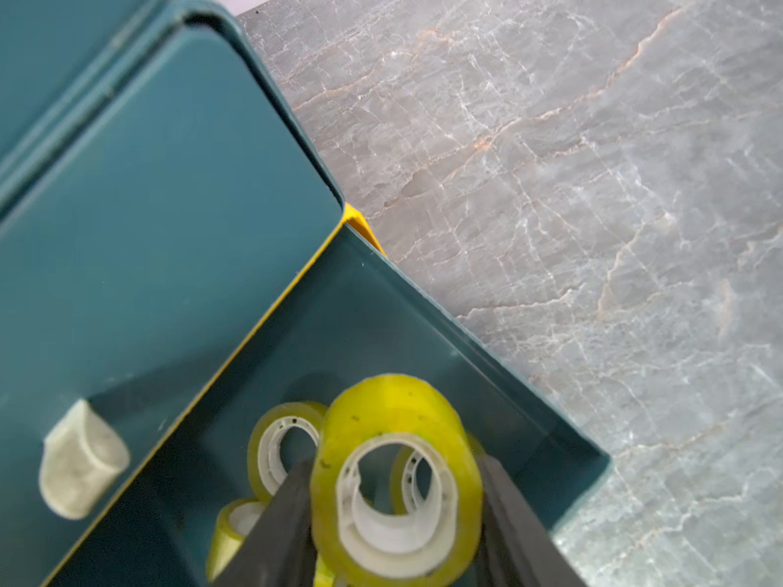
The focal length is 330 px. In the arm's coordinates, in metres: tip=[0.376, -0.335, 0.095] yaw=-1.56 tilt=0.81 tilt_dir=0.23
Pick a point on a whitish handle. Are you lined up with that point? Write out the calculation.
Whitish handle: at (79, 458)
Where the gripper would land if lowered vertically: (389, 475)
Gap right in the image: about -0.066 m
Gap up in the image: about 0.007 m
Image right, in the arm's axes = (cos(yaw), sin(yaw)) = (cos(-1.56), sin(-1.56)) = (0.011, -1.000)
Image up, in the arm's axes = (-sin(yaw), cos(yaw)) = (1.000, 0.011)
Move = gap right * image right + gap up * image up = -0.066 * (0.011, -1.000) + 0.007 * (1.000, 0.011) = (0.006, 0.066) m
Goal = tip + move = (0.376, -0.335) + (0.006, 0.066) = (0.382, -0.269) m
Distance to move = sqrt(0.006^2 + 0.066^2) = 0.066 m
Lined up (within 0.02 m)? 0.066 >= 0.02, so no
